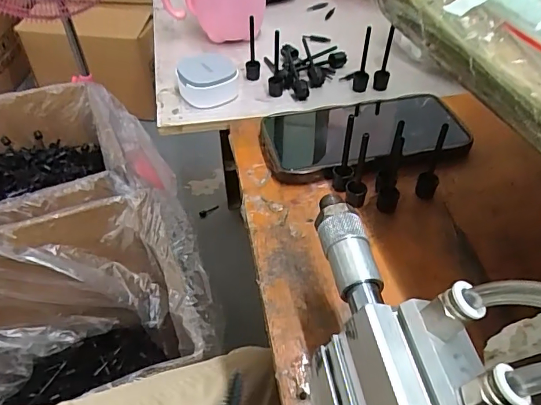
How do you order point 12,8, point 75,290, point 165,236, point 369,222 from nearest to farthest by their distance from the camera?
1. point 369,222
2. point 165,236
3. point 75,290
4. point 12,8

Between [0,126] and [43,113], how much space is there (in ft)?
0.29

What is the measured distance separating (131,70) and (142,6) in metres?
0.24

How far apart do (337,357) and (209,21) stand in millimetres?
453

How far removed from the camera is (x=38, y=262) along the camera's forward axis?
69.2 cm

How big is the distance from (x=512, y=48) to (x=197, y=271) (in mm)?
485

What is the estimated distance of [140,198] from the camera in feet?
2.36

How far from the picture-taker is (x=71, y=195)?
2.456ft

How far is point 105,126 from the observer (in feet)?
2.73

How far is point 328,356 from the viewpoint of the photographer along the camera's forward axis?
0.639 feet

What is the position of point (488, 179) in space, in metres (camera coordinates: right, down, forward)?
(0.173, -0.019, 0.368)

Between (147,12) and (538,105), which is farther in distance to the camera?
(147,12)

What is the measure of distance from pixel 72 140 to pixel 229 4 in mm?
663

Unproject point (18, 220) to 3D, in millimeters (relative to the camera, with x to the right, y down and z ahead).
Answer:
(-387, 27, 710)

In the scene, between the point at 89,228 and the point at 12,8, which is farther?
the point at 12,8

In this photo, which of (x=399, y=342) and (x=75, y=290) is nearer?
(x=399, y=342)

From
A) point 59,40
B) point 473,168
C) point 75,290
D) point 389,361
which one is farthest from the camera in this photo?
point 59,40

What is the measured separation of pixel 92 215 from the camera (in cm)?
71.3

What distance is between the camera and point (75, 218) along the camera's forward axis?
707mm

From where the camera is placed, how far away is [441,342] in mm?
171

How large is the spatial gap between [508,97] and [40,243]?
0.69m

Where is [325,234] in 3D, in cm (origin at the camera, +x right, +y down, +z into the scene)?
(2.8, 1.6, 23.8)

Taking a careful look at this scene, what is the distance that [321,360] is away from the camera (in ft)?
0.64
